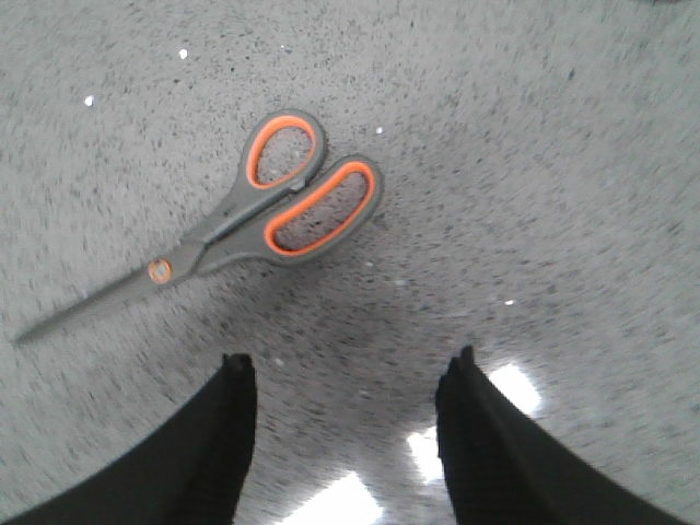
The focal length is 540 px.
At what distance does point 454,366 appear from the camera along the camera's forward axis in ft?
0.351

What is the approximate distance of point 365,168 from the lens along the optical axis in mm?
274

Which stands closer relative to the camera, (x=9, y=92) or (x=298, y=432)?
(x=298, y=432)

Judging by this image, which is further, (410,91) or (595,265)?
(410,91)

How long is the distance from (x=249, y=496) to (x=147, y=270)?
0.390 feet

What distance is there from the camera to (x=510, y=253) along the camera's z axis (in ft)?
0.896

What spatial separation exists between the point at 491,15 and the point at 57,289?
10.74 inches

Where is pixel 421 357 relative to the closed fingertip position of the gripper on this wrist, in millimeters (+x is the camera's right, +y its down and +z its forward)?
(35, 24, 148)

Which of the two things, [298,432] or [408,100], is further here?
[408,100]

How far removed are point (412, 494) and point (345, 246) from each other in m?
0.122

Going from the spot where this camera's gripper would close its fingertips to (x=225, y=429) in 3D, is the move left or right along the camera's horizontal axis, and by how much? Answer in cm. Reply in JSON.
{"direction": "left", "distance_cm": 2.0}

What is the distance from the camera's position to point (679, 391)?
257 millimetres

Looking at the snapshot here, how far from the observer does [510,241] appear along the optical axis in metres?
0.274

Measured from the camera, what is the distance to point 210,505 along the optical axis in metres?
0.080

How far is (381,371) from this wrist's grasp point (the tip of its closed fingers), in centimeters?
15.1

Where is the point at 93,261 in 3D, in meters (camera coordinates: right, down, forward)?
(-0.132, 0.011, 0.280)

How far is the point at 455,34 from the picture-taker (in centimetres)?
29.9

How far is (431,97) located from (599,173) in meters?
0.096

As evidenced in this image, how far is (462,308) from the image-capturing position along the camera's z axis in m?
0.268

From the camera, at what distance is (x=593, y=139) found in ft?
0.933

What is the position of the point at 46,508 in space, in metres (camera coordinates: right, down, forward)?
(-0.035, 0.031, 0.063)

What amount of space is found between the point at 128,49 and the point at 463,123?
0.622 ft

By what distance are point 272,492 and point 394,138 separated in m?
0.186

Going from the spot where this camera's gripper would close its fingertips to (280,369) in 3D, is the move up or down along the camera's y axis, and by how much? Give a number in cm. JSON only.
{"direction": "down", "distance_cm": 3.0}

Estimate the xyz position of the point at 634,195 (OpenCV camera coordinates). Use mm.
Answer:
(145, -23, 277)
